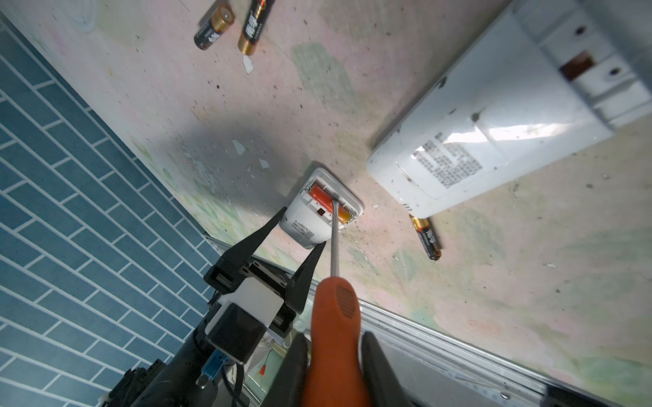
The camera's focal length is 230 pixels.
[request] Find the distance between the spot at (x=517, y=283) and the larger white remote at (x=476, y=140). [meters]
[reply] 0.120 meters
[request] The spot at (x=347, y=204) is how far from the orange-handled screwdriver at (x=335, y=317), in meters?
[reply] 0.121 meters
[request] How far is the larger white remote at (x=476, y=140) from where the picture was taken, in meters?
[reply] 0.099 meters
